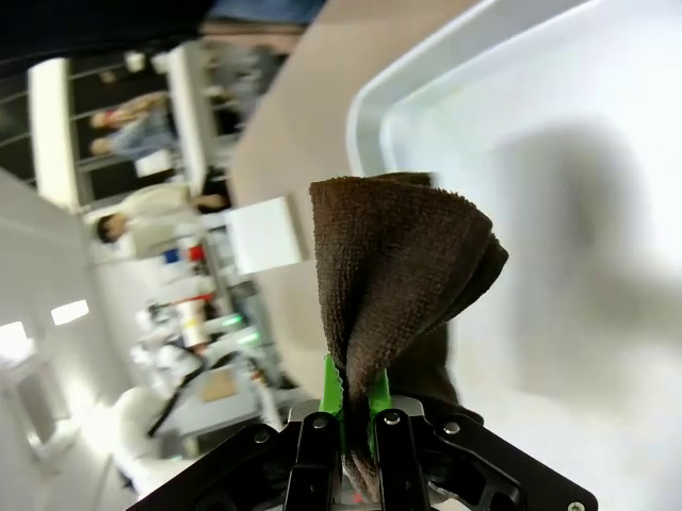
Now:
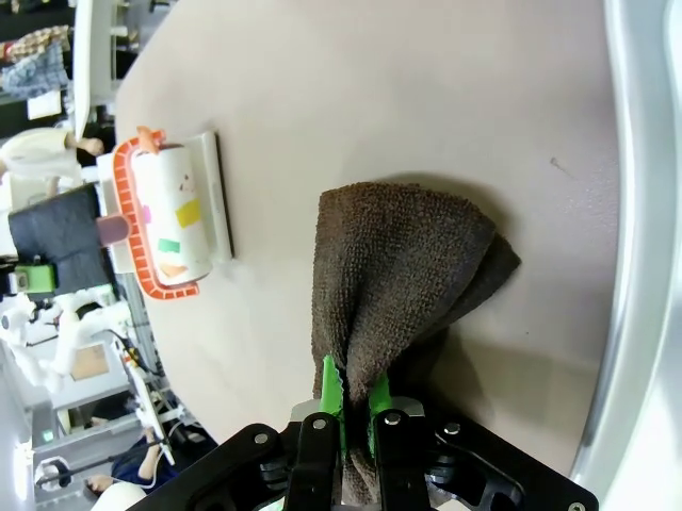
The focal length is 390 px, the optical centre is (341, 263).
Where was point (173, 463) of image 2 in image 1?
hidden
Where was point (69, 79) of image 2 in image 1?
[175, 139]
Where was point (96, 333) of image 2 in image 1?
[225, 356]
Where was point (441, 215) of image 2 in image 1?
moved
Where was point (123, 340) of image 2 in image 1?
[251, 359]
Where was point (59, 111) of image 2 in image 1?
[167, 167]
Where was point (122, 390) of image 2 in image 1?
[250, 415]
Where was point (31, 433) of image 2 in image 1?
[159, 458]
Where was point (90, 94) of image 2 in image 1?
[202, 156]
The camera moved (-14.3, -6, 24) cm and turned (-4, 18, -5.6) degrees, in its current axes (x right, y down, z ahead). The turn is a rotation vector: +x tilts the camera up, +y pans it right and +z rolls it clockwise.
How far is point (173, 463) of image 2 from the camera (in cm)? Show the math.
In image 1: hidden, so can't triangulate
Depth by eye: about 186.8 cm
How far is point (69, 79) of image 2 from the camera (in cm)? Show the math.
In image 1: (175, 139)
Lens distortion: too large to triangulate
Depth by eye: about 276.7 cm
